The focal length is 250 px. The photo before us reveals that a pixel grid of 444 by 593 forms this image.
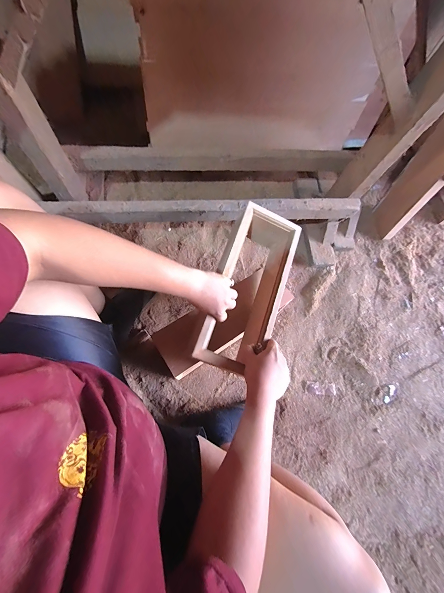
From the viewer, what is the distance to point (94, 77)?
86.7cm

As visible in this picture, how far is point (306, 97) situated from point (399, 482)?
3.951 ft

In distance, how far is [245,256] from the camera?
3.003 ft

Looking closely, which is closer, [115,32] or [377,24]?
[377,24]

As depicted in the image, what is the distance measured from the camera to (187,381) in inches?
29.92

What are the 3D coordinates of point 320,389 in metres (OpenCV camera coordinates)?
(0.317, 0.299, 0.802)

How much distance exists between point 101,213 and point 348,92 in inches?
32.30

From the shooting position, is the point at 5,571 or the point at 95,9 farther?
the point at 95,9

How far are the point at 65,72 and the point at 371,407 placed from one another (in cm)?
147.2

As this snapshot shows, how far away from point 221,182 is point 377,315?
0.763 meters

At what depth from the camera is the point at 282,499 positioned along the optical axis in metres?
0.380

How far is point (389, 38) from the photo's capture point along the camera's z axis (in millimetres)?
380

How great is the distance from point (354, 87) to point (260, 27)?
1.087 ft

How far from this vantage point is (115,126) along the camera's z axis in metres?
1.047

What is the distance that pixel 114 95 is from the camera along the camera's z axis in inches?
37.23

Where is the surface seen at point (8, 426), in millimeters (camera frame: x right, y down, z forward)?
(-156, 95, 182)

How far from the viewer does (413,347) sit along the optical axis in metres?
0.868

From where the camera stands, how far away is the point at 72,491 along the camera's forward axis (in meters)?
0.201

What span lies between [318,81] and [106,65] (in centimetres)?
70.6

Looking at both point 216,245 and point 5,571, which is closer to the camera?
point 5,571

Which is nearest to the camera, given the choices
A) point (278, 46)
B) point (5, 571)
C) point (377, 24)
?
point (5, 571)

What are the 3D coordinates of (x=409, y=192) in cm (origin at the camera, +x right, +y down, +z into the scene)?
(60.9, -33.6, 81.0)

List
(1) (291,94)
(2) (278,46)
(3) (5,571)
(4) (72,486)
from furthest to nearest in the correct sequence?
1. (1) (291,94)
2. (2) (278,46)
3. (4) (72,486)
4. (3) (5,571)
